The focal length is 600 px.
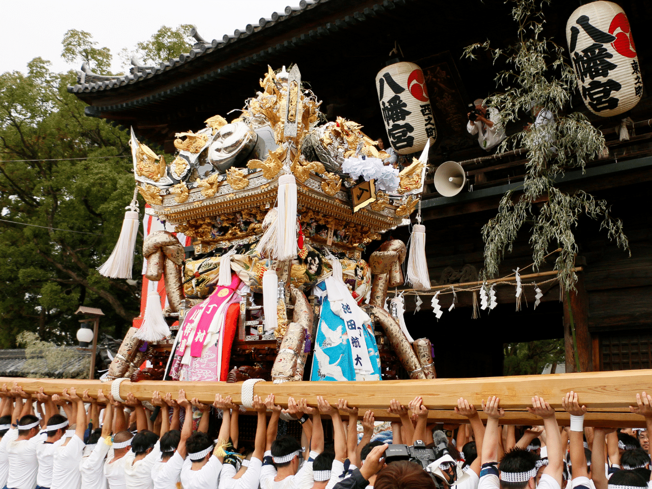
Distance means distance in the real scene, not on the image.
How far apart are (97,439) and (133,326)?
1397mm

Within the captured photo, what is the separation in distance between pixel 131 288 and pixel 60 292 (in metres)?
1.88

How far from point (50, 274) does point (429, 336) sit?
37.7 ft

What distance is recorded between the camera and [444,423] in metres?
3.30

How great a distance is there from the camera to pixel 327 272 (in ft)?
15.8

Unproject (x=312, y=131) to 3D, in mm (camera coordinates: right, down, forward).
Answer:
(-108, -910, 4855)

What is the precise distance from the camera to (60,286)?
1728cm

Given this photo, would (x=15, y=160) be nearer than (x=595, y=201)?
No

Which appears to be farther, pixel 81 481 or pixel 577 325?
pixel 577 325

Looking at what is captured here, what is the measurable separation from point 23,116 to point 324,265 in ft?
53.2

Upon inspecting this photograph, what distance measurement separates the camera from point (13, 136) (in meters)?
17.5

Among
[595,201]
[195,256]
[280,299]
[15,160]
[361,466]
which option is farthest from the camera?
[15,160]

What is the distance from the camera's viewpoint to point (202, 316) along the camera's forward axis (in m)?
4.50

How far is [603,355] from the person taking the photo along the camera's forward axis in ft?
23.0

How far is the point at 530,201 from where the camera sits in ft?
22.2

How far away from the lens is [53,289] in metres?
16.2

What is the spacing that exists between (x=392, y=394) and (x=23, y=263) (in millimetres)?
16175

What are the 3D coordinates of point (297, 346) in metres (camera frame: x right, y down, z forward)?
(-0.19, 0.69, 4.10)

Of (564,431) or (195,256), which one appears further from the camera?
(195,256)

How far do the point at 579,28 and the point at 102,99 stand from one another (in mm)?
6878

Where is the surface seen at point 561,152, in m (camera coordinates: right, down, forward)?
(2.54, -0.99, 6.55)

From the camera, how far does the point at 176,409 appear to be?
4.14 meters

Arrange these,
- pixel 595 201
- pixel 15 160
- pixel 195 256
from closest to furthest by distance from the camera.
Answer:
pixel 195 256
pixel 595 201
pixel 15 160
